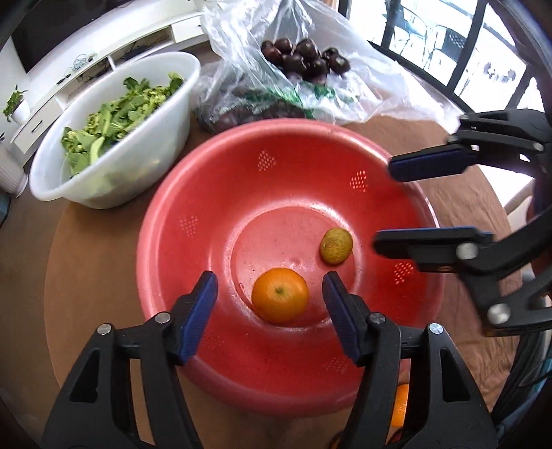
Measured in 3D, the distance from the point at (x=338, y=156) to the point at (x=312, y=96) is 7.0 cm.
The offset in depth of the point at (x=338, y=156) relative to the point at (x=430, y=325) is 9.7 cm.
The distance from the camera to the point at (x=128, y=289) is 15.5 cm.
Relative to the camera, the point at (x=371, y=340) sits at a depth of 6.4 cm.
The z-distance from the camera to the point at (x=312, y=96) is 17.3 cm.
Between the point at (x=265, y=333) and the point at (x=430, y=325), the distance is 11.1 cm.
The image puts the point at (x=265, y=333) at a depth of 13.9 cm.
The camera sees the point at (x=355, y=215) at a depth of 17.1 cm.
